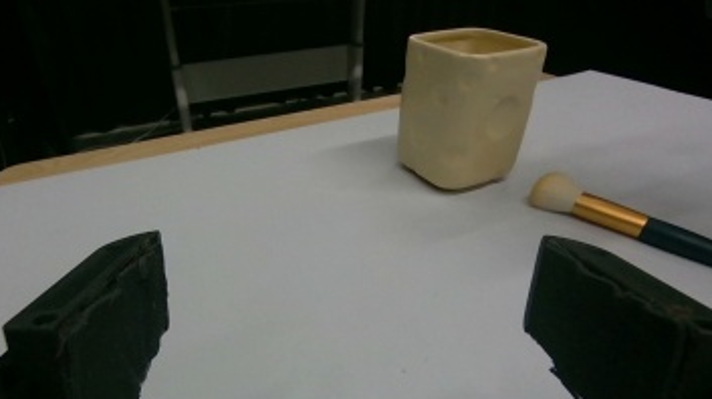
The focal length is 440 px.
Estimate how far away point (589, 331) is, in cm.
7.8
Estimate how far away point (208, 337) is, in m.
0.244
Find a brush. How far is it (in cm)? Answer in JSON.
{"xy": [628, 214], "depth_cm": 31.0}
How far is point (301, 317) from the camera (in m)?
0.255
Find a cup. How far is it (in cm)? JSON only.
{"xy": [468, 105], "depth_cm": 32.0}
